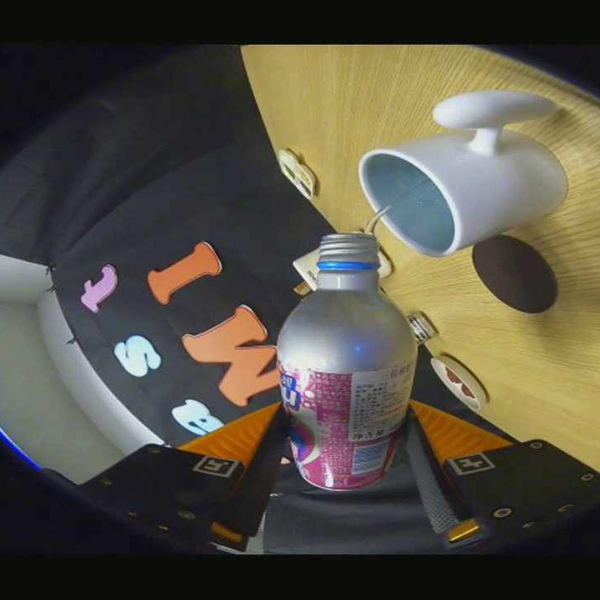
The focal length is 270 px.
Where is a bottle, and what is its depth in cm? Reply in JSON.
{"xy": [346, 340], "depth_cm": 10.2}
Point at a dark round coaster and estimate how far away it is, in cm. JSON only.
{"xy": [512, 267], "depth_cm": 20.8}
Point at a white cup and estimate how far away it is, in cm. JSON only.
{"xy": [467, 184], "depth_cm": 9.8}
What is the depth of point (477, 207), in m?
0.10
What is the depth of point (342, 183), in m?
0.44
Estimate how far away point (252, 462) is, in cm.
8.5
